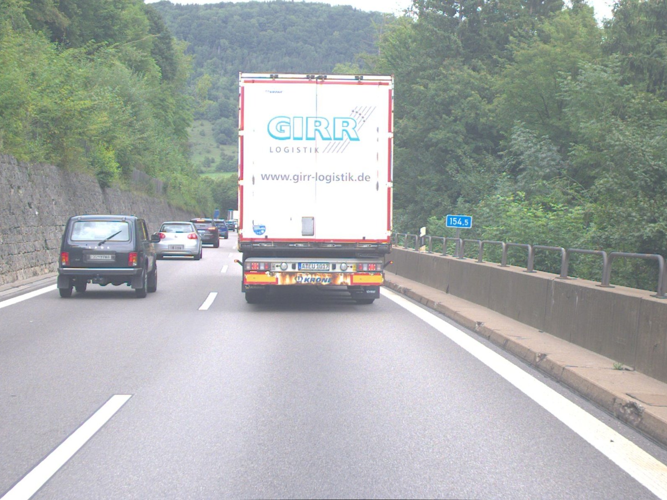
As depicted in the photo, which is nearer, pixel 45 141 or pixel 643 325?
pixel 643 325

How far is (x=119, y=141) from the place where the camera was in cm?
6027

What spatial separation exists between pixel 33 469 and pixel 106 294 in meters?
19.8

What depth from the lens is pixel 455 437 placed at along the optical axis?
1015cm

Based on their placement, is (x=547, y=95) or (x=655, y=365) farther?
(x=547, y=95)

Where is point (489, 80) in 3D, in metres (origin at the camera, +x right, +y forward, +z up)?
(8.08, 73.99, 8.77)

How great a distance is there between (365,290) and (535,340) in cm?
796

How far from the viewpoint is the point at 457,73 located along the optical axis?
74326 mm

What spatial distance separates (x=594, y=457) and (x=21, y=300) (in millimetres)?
18030

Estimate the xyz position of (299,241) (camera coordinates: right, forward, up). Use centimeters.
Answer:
(-55, 2286, 14)

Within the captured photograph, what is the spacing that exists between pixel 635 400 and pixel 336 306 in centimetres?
1398

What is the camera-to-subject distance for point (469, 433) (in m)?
10.5

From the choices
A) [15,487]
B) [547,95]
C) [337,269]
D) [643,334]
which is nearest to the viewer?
[15,487]

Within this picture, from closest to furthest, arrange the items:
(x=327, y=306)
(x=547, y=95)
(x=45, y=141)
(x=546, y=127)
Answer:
(x=327, y=306) → (x=45, y=141) → (x=546, y=127) → (x=547, y=95)

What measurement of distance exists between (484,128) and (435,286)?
4483 centimetres

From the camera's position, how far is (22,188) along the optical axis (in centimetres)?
3506

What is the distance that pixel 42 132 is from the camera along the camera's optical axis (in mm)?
39378

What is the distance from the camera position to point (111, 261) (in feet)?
86.0

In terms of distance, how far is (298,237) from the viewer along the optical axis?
22.9m

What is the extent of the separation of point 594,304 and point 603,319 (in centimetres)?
50

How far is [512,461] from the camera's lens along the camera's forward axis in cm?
922

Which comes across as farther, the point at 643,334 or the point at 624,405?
the point at 643,334

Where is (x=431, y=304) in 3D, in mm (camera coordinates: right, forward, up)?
(1767, 25721, -981)
